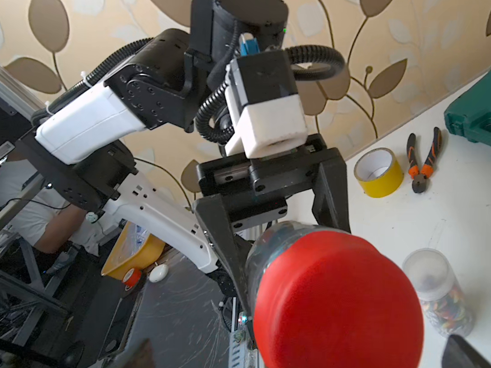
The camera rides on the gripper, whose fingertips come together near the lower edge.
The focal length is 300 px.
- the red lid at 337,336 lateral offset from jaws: right by 0.015 m
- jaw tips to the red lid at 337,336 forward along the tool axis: 0.009 m
